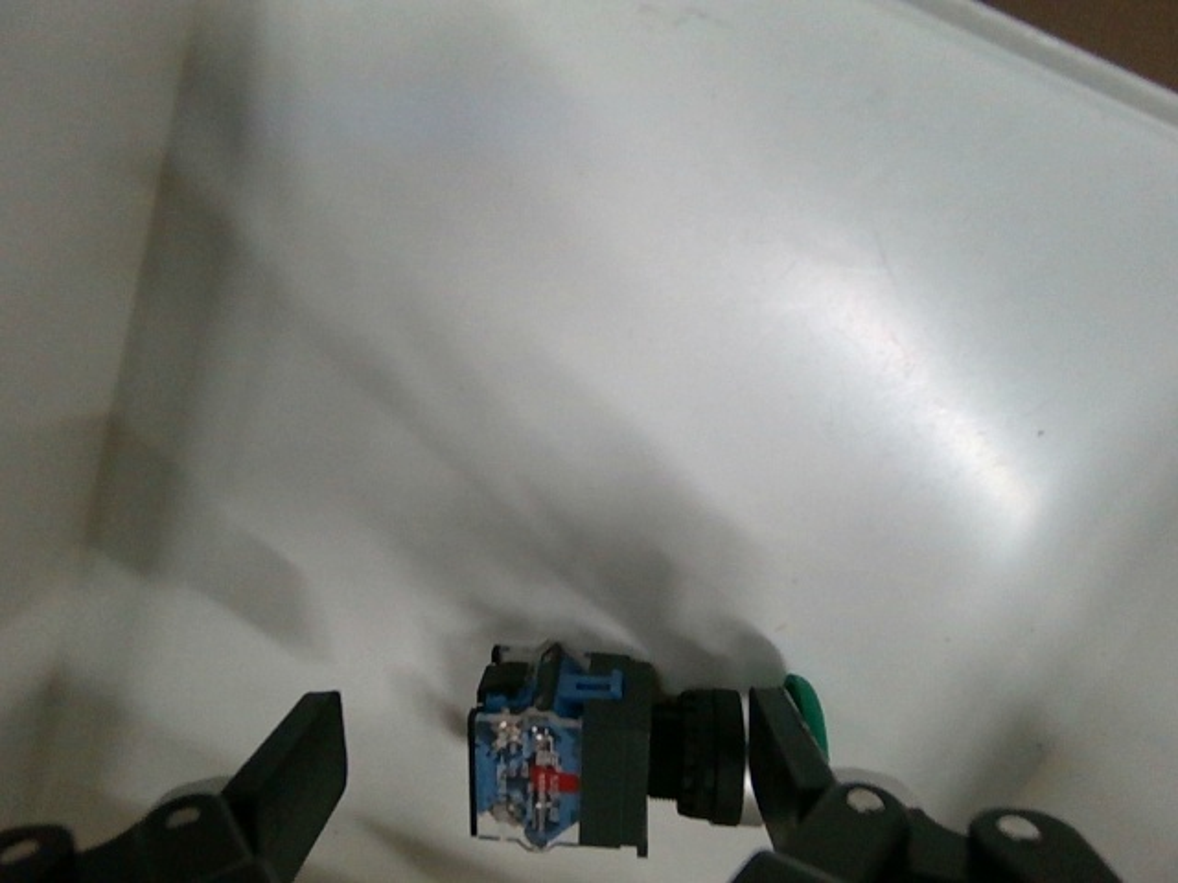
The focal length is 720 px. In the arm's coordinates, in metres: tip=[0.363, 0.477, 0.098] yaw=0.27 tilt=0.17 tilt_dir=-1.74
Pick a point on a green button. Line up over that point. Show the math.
Green button: pixel (635, 751)
Spot straight below the gripper: (546, 703)
Gap right in the image: about 0.021 m
Gap up in the image: about -0.003 m
Image right, in the arm's axes = (cos(yaw), sin(yaw)) = (cos(0.27), sin(0.27)) = (0.964, 0.267)
Image up, in the arm's axes = (-sin(yaw), cos(yaw)) = (-0.267, 0.964)
Move = gap right * image right + gap up * image up = 0.021 * (0.964, 0.267) + (-0.003) * (-0.267, 0.964) = (0.021, 0.003) m
Goal = tip + move = (0.363, 0.477) + (0.021, 0.003) = (0.384, 0.480) m
Distance to move = sqrt(0.021^2 + 0.003^2) = 0.021 m
Lined up already (within 0.02 m)? 0.021 >= 0.02, so no
